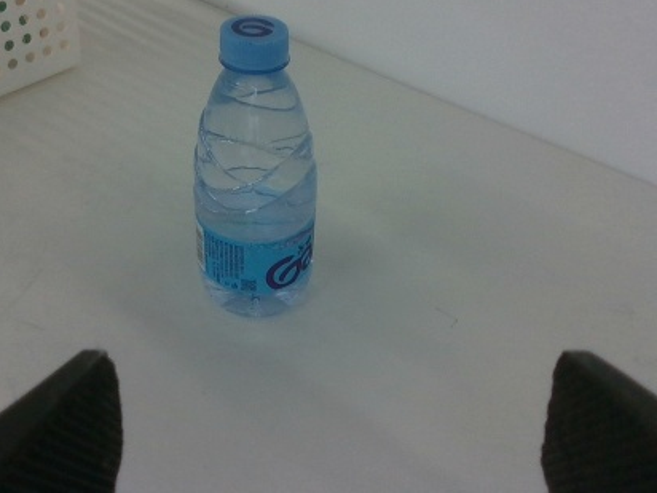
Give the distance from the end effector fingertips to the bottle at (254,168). 23 cm
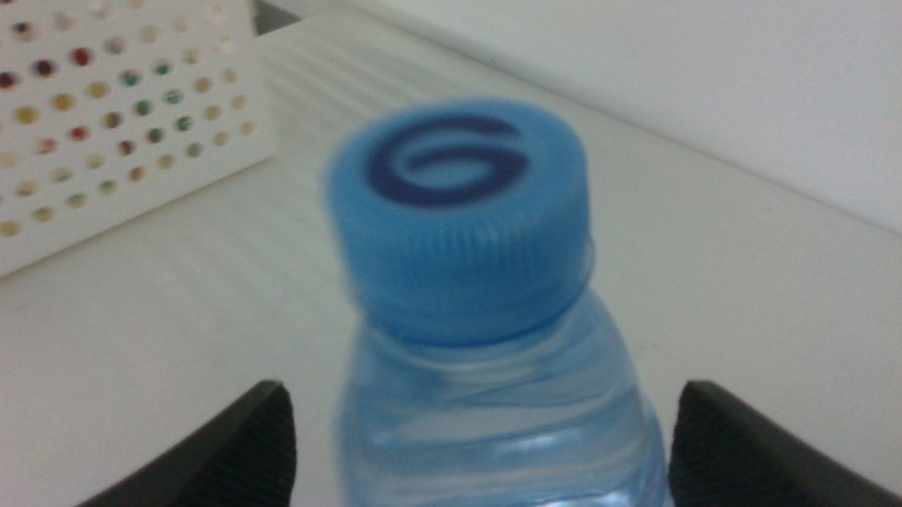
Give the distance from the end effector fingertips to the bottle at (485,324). 17 cm
